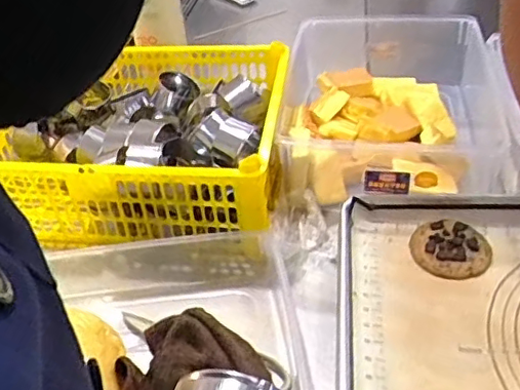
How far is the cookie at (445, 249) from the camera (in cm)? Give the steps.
Opposite edges: (409, 249), (492, 249)
Real size ≈ 9.8 cm
Size in the image = 492 - 409 = 83 px
Focal length ≈ 600 px
Depth = focal length · real size / size in the image = 600 · 9.8 / 83 = 70.8 cm
